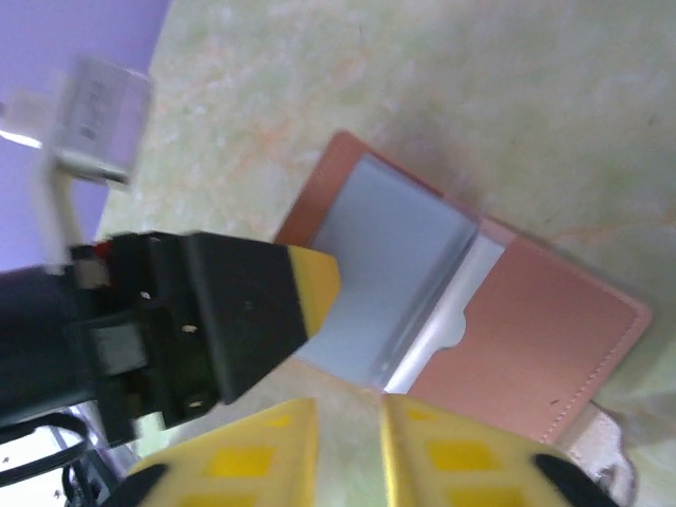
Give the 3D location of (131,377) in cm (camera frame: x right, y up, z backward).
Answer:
(-6.7, -3.9, -13.0)

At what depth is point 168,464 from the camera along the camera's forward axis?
0.211 feet

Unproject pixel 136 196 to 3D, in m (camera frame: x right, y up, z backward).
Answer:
(-0.211, 0.059, -0.423)

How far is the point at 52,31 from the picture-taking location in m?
0.451

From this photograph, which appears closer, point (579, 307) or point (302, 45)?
point (579, 307)

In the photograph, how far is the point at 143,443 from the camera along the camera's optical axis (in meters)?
0.335

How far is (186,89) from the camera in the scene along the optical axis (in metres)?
0.401

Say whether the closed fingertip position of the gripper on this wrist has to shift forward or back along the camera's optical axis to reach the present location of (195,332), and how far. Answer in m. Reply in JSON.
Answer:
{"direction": "forward", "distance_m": 0.039}

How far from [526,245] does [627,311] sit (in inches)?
1.78

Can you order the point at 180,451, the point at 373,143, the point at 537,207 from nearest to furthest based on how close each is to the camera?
the point at 180,451 → the point at 537,207 → the point at 373,143

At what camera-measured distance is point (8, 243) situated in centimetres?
47.0

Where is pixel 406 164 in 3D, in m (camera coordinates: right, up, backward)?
(0.036, 0.050, -0.230)

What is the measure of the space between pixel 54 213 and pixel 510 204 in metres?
0.182

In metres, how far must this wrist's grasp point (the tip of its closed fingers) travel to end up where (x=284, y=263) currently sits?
0.067

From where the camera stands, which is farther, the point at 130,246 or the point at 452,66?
the point at 452,66

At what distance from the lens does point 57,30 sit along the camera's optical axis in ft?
1.491

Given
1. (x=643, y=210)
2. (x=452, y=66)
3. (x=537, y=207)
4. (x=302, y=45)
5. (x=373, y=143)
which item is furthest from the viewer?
(x=302, y=45)

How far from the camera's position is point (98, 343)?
0.404 feet

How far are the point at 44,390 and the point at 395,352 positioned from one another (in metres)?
0.138

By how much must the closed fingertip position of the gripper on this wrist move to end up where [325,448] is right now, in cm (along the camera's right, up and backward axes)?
(-1.0, -7.1, -13.4)

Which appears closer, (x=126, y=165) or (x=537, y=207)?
(x=126, y=165)

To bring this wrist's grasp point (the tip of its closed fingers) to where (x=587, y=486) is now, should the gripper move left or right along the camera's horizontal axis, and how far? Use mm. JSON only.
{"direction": "right", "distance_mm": 32}

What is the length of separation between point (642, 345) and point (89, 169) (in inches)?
8.22

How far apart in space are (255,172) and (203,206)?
0.065 meters

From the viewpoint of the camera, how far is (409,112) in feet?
0.770

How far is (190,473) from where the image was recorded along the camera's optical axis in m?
0.062

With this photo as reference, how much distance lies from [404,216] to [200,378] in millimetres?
105
